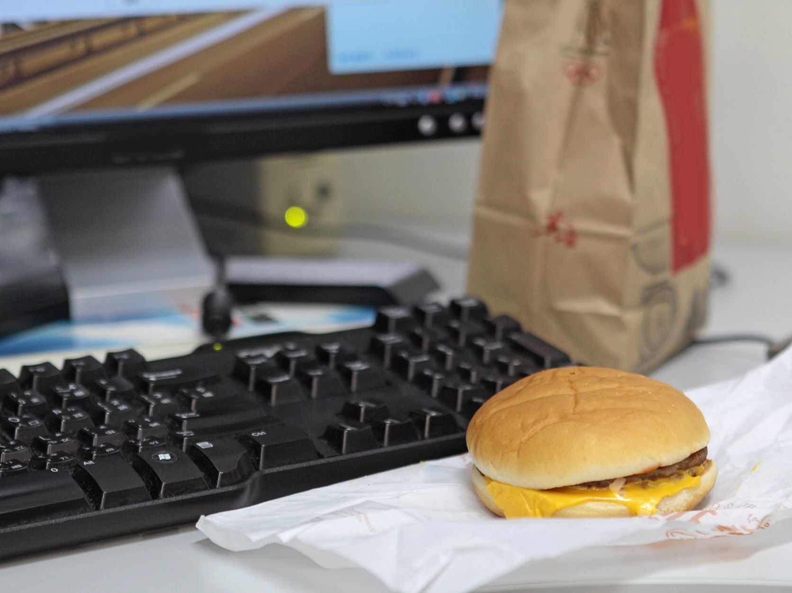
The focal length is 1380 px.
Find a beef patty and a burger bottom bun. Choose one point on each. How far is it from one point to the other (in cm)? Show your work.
Beef patty: pixel (659, 470), depth ≈ 56.2 cm
Burger bottom bun: pixel (613, 508), depth ≈ 54.7 cm
Gap across the image ≈ 2.5 cm
Depth gap = 56.2 − 54.7 = 1.5 cm
Distance = √(gap across the image² + depth gap²) = √(2.5² + 1.5²) = 2.9 cm
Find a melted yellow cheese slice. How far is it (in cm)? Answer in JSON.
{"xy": [576, 496], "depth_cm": 55.0}
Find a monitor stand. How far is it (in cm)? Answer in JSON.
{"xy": [125, 241], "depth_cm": 91.7}
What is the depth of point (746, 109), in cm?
114.6
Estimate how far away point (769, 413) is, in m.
0.64
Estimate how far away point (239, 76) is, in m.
0.90
